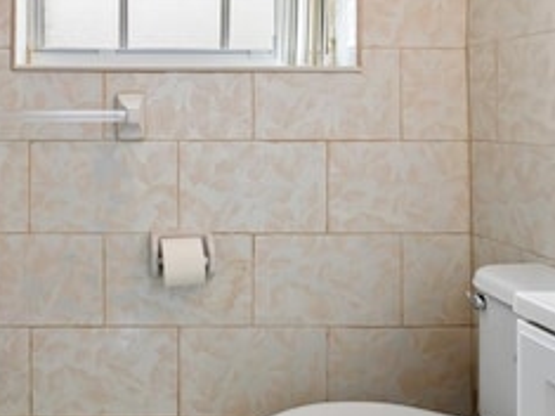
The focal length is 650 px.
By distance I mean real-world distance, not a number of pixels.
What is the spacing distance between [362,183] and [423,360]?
46 cm

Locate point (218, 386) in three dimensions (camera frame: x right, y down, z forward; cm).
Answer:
(-16, 43, 167)

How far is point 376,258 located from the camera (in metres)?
1.72

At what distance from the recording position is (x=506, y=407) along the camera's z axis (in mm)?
1425

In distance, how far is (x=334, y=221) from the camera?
5.52 feet

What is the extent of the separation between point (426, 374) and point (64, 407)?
0.89 meters

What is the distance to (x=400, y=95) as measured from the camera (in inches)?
66.3

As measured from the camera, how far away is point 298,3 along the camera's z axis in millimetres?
1692

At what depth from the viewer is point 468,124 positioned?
174cm

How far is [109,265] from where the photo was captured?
156 cm

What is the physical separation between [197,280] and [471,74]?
83cm

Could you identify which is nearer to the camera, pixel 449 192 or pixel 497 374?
pixel 497 374

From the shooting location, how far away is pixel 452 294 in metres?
1.78

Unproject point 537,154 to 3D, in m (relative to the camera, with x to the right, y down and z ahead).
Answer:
(0.51, -0.12, 1.50)

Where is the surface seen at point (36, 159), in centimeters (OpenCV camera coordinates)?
(-58, -11, 149)

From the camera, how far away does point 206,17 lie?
167cm

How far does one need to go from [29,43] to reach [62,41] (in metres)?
0.09

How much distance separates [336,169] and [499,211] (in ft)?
1.18

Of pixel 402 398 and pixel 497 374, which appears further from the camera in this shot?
pixel 402 398

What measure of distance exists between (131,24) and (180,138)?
1.14 ft
